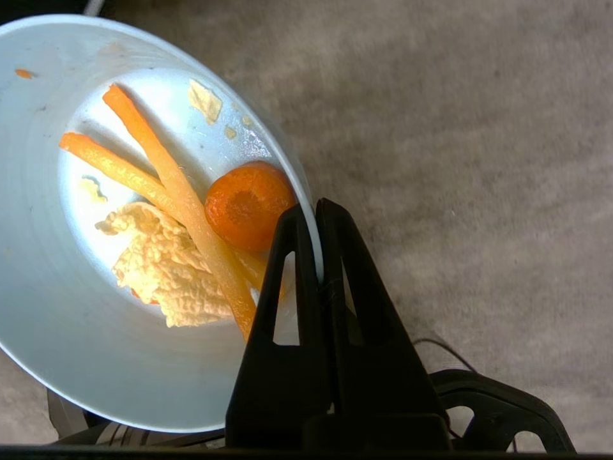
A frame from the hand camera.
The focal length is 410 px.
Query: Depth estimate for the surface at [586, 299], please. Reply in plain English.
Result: 73.8 cm or so.
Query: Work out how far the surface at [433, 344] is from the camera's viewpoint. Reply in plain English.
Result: The camera is 76.0 cm from the surface at [433, 344].
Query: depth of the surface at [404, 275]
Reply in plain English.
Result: Approximately 72.5 cm.
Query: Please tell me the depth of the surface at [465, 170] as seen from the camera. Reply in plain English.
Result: The surface at [465, 170] sits about 66.4 cm away.
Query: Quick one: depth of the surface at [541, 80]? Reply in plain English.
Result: Close to 63.6 cm.
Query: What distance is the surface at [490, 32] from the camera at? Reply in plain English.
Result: I'd say 62.5 cm.
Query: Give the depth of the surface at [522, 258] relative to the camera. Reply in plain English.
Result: I'd say 69.9 cm.
